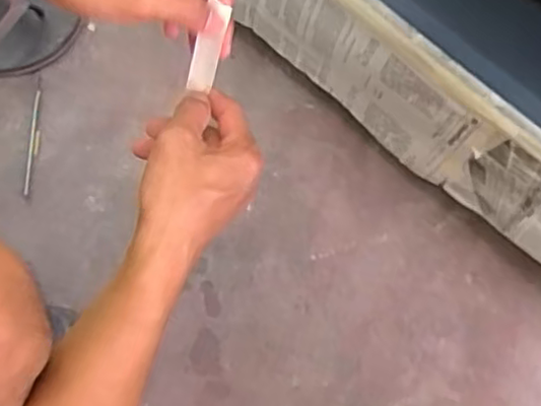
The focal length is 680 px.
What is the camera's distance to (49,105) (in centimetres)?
76.3

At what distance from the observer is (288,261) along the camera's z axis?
72.6 cm

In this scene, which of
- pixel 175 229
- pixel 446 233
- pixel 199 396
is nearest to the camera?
pixel 175 229

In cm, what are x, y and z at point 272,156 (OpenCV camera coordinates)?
(0.2, -5.2, 75.6)

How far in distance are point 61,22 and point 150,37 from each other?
0.102 m

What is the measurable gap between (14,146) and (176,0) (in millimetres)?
403

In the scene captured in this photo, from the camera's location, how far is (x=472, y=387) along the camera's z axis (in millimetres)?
698

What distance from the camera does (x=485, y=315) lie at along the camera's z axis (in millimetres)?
722

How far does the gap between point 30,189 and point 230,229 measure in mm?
223

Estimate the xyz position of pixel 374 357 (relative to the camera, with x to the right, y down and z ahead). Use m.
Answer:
(0.106, 0.159, 0.698)

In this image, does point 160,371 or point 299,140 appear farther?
point 299,140

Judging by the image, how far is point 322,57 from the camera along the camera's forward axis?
2.309 ft

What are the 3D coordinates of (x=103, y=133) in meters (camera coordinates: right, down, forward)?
(-0.189, -0.078, 0.756)

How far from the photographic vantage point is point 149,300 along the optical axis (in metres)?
0.414

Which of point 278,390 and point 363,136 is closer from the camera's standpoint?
point 278,390

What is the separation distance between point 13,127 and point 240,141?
40.3 cm

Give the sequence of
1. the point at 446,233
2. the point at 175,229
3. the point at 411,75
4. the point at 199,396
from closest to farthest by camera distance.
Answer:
the point at 175,229 → the point at 411,75 → the point at 199,396 → the point at 446,233

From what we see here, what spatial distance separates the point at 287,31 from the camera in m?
0.719

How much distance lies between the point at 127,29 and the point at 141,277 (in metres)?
0.470

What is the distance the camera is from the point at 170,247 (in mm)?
416

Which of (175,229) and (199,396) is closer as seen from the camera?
(175,229)

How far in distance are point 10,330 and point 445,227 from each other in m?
0.529

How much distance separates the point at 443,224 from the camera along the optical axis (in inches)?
29.54
